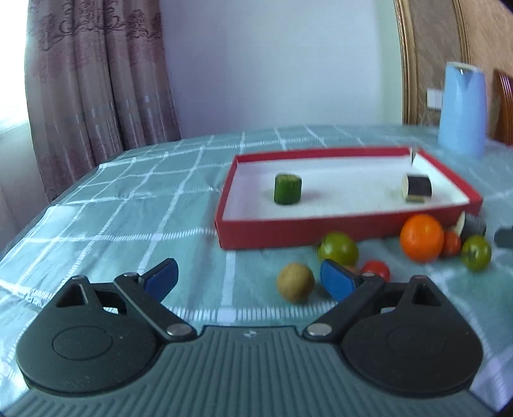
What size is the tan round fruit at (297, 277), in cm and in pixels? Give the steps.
Actual size ≈ 2.8 cm
Opposite edges: (284, 299), (306, 265)
Size in the image = √((306 − 284)² + (299 − 265)²) = 40 px
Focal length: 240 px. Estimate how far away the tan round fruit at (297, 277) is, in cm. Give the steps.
Depth = focal length × actual size ÷ size in the image = 240 × 2.8 ÷ 40 = 16.8 cm
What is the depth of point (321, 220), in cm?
19.7
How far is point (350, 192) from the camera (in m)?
0.29
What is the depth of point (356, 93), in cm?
98.0
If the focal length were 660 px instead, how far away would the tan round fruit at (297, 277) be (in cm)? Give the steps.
Depth = focal length × actual size ÷ size in the image = 660 × 2.8 ÷ 40 = 46.2 cm
